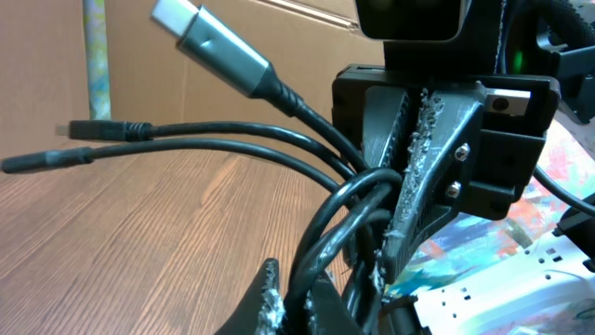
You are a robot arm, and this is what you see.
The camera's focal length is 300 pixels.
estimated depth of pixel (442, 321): 0.371 metres
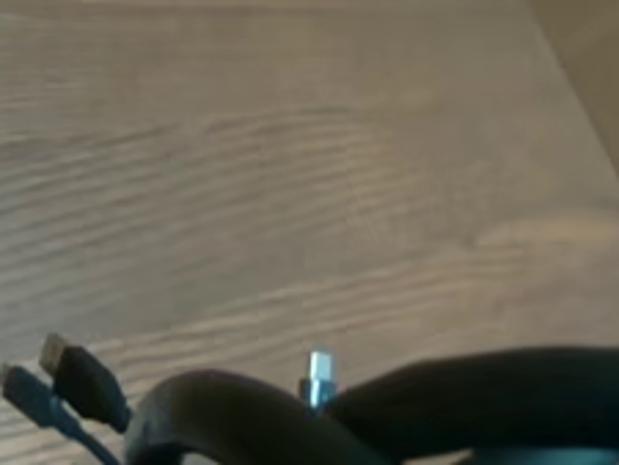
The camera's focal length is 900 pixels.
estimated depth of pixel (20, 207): 0.465 metres
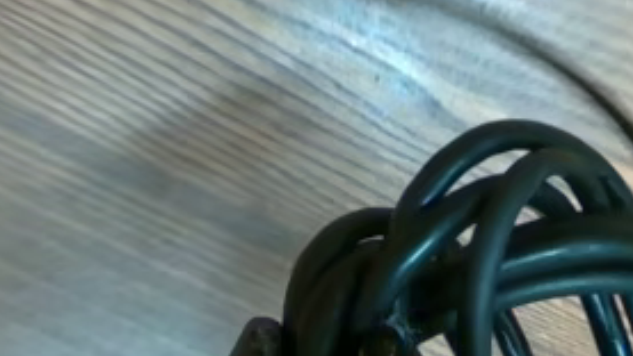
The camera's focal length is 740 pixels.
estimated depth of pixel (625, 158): 0.272 metres
